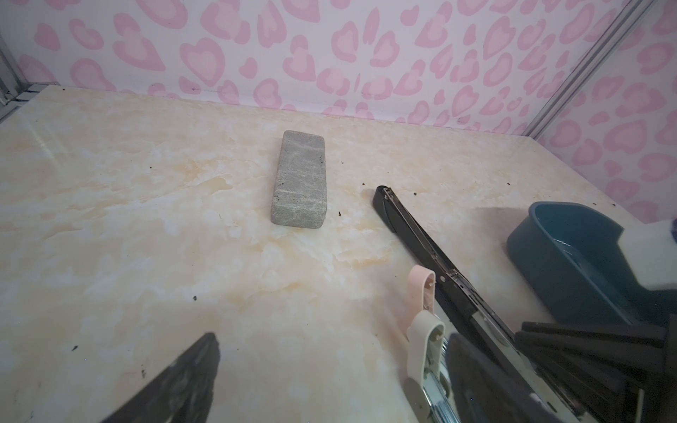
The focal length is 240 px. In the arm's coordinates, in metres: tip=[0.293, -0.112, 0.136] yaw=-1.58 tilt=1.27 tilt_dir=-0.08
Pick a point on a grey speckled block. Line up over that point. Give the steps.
Grey speckled block: pixel (299, 194)
Going straight down, the gripper lands at: (291, 408)
Gap right in the image ~ -0.013 m, ignoring height (the point only appears right of the landing spot because of the viewpoint)
Gap up in the image ~ 0.187 m
Image right, in the arm's axes = (cos(yaw), sin(yaw)) = (cos(-1.58), sin(-1.58)) = (-0.009, -1.000)
Image up, in the arm's axes = (-sin(yaw), cos(yaw)) = (1.000, -0.009)
Move = gap right * image right + gap up * image up = -0.013 * (-0.009, -1.000) + 0.187 * (1.000, -0.009) = (0.187, 0.011) m
Goal = tip + move = (0.293, -0.112) + (0.187, 0.011) = (0.480, -0.101) m
Distance to move = sqrt(0.187**2 + 0.011**2) = 0.187 m
Lined up to begin with (within 0.02 m)? 0.187 >= 0.02, so no
